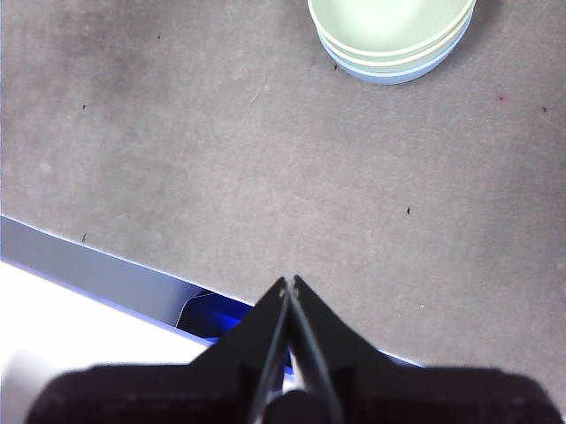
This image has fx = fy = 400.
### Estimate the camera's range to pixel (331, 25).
36.2 cm

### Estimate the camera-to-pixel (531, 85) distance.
36.3 cm

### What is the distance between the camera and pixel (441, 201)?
36.5 cm

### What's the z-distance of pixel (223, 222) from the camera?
41.2 cm

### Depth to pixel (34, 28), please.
51.7 cm

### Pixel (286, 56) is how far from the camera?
42.6 cm

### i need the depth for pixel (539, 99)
35.9 cm

